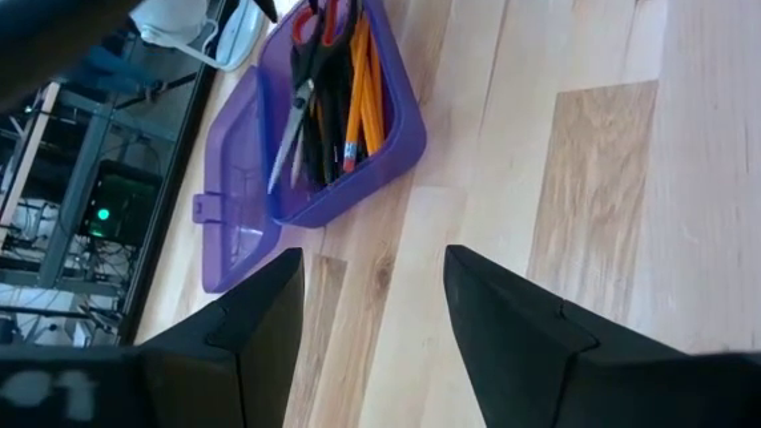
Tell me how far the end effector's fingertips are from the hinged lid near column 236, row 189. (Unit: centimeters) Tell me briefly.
roughly 39.2cm
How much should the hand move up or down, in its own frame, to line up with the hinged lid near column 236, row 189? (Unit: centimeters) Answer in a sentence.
Move the gripper 10.6cm down.
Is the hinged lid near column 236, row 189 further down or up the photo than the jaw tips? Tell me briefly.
The hinged lid near column 236, row 189 is further up in the photo.
